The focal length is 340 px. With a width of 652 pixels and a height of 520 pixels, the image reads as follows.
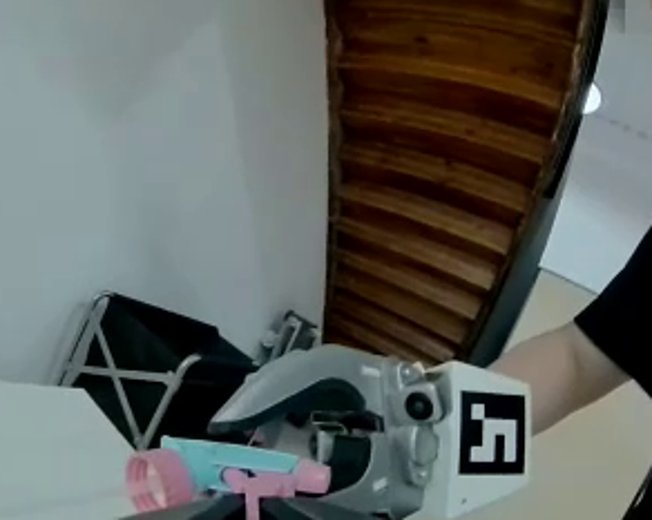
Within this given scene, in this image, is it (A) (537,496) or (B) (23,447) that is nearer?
(B) (23,447)

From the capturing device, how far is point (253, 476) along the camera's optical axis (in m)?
0.148

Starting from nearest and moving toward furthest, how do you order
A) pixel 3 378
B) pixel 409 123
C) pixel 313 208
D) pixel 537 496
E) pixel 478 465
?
1. pixel 478 465
2. pixel 3 378
3. pixel 537 496
4. pixel 409 123
5. pixel 313 208

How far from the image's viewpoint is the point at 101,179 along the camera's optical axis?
973 mm

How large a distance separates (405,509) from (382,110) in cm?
203.6

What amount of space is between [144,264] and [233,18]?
3.448ft

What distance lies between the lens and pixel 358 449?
19.3 centimetres

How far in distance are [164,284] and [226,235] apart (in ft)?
1.343

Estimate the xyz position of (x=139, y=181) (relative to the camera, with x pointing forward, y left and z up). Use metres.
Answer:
(1.110, 0.655, 0.308)

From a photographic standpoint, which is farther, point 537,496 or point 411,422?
point 537,496

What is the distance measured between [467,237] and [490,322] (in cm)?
52.6

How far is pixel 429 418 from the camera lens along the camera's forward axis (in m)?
0.195

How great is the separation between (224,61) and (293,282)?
1.478 m

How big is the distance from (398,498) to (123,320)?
3.524 ft

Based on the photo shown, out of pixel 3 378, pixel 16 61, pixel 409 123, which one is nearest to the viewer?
pixel 16 61

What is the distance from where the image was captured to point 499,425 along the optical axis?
205mm

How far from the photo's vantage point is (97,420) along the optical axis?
37.6cm

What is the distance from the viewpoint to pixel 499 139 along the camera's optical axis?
5.567 feet

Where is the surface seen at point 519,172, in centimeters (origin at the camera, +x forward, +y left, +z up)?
(175.5, -102.0, 48.0)

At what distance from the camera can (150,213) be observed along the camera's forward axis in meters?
1.190

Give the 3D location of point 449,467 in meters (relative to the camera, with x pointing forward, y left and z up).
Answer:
(0.185, -0.083, -0.125)

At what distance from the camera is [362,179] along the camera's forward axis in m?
2.344

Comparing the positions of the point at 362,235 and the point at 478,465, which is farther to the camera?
the point at 362,235
